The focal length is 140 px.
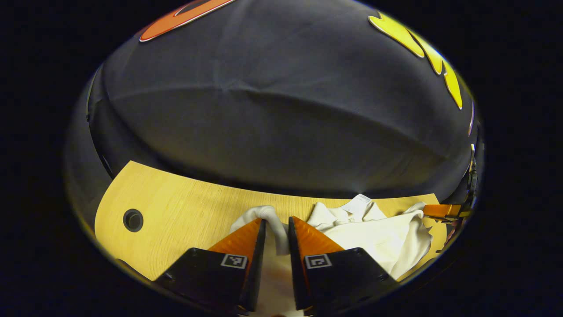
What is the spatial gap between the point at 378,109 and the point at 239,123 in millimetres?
200

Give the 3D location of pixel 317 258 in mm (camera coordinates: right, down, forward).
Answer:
(22, 64, 62)

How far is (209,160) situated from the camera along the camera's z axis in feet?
0.744

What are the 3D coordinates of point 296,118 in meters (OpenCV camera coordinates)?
(0.020, -0.064, 0.172)

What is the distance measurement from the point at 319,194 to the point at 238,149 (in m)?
0.194

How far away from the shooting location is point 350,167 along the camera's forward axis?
0.236m

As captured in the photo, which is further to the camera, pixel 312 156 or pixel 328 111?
pixel 312 156

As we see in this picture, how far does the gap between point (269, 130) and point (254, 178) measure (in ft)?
0.366

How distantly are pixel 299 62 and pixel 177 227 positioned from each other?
11.33 inches

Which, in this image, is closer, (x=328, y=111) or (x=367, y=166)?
(x=328, y=111)

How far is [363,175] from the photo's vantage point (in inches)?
9.95

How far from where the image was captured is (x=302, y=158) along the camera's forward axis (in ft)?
0.723

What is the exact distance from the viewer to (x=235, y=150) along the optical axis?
21.2cm

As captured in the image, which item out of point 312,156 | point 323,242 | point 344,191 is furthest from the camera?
point 344,191

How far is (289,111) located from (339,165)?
0.456ft

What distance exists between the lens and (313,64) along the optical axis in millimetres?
121

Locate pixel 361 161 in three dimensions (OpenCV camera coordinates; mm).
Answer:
(146, 0, 226)

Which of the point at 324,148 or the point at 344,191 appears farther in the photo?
the point at 344,191

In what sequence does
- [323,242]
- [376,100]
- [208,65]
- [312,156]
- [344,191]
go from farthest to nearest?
[344,191] > [312,156] > [376,100] > [208,65] > [323,242]

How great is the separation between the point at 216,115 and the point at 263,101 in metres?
0.070

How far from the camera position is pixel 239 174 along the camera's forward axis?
9.67 inches

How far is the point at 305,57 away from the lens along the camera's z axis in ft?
0.379

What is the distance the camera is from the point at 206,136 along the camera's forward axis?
195mm
